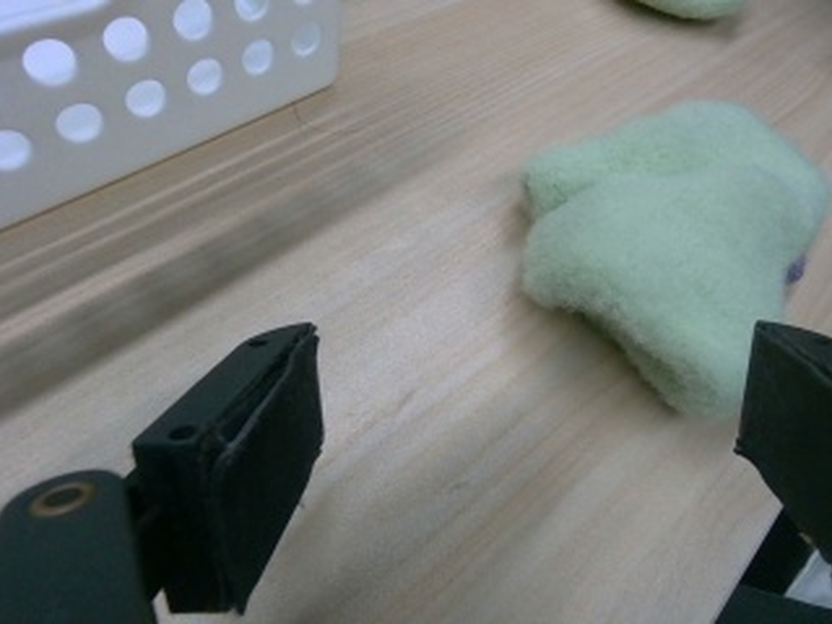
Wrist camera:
Q: Gust hitting the pale green fleece toy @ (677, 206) on its centre-facing side: would it move right or left in the photo?
A: right
Q: Assuming x increases rightward, does the white basket @ (89, 84) have a larger x-coordinate than the image's centre pixel?
A: no
Q: If an object sitting exactly at the photo's centre swapped places with the pale green fleece toy, which way would the pale green fleece toy move, left or right?
A: left
